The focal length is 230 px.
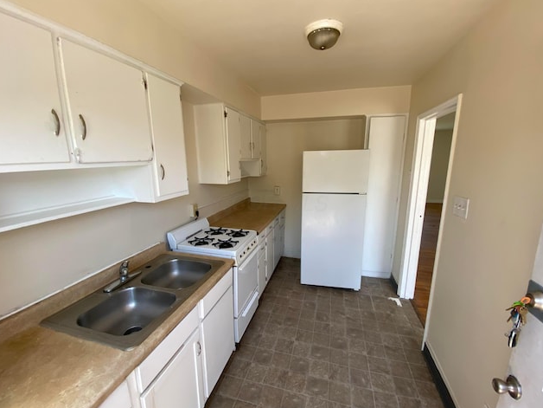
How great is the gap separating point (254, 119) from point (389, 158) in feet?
5.69

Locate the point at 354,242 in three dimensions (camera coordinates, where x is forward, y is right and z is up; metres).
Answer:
(2.71, 0.98, -0.45)

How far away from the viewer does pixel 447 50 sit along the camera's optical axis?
1.79m

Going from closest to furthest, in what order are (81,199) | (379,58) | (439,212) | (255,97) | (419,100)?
(81,199) → (379,58) → (419,100) → (255,97) → (439,212)

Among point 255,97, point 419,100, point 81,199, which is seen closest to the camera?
point 81,199

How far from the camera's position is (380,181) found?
9.53ft

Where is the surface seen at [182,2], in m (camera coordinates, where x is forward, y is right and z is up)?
(1.26, -0.49, 1.11)

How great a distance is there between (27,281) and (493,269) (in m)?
2.23

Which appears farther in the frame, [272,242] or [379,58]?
[272,242]

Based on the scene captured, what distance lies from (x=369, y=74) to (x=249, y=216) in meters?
2.03

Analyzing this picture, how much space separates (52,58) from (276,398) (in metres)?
2.17

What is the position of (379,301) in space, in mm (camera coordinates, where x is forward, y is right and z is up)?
(2634, 1233, -1118)

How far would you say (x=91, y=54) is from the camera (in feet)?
3.23

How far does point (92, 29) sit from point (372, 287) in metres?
3.39

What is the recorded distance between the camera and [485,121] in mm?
1295

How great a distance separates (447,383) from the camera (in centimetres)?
154

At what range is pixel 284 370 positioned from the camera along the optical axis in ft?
5.85

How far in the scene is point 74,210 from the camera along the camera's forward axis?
108 centimetres

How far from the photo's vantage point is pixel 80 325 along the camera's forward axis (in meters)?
1.11

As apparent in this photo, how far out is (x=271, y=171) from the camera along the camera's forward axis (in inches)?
141

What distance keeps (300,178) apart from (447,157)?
610cm

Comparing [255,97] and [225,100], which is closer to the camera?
[225,100]

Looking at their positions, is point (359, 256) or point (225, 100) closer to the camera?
point (225, 100)
